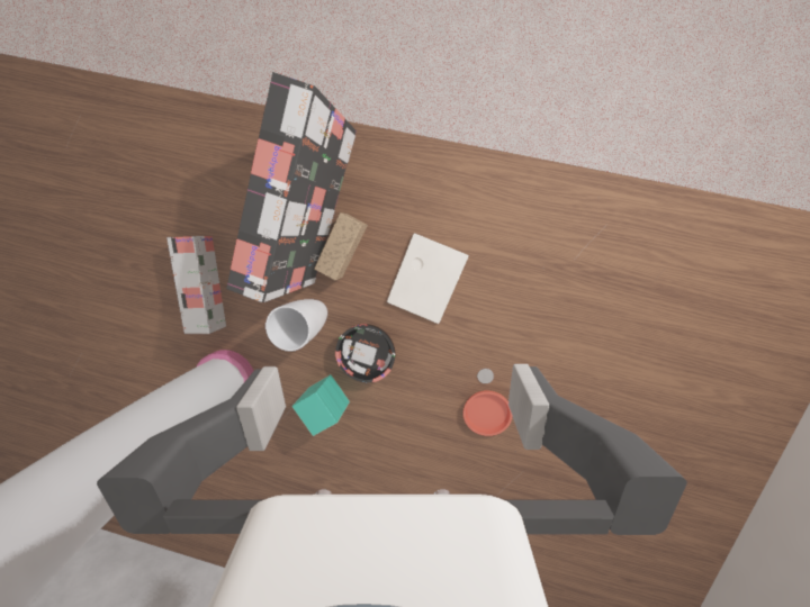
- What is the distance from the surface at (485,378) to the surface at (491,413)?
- approx. 5cm
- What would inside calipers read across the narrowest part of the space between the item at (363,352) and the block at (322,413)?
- approx. 3cm
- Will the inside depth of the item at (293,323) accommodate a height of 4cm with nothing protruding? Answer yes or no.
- yes
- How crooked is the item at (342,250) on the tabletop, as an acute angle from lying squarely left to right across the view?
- approx. 62 deg
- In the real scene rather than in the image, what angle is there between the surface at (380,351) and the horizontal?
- approx. 0 deg
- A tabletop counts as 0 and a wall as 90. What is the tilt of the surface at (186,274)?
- approx. 0 deg
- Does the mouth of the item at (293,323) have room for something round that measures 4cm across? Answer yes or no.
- yes
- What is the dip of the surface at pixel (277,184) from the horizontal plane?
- approx. 0 deg
